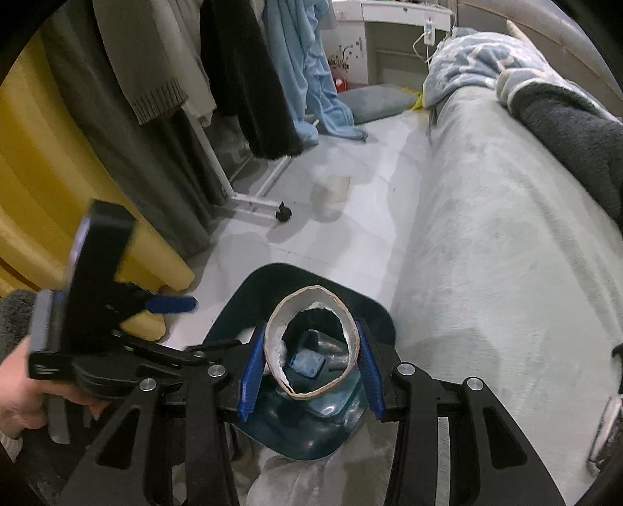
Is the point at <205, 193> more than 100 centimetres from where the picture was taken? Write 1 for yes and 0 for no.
0
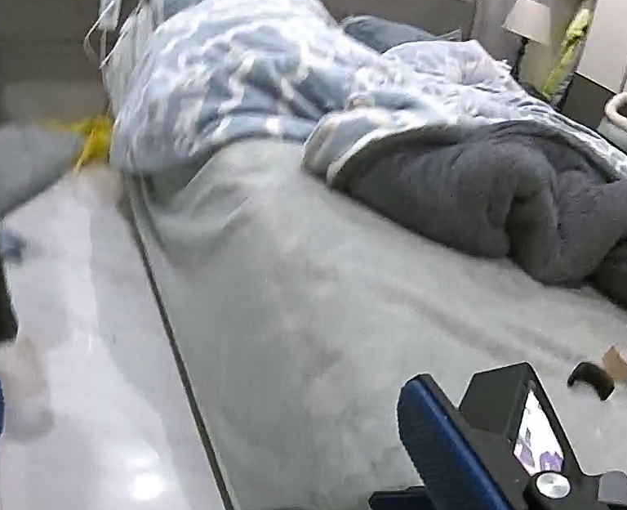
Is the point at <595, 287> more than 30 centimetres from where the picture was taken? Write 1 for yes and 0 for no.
1
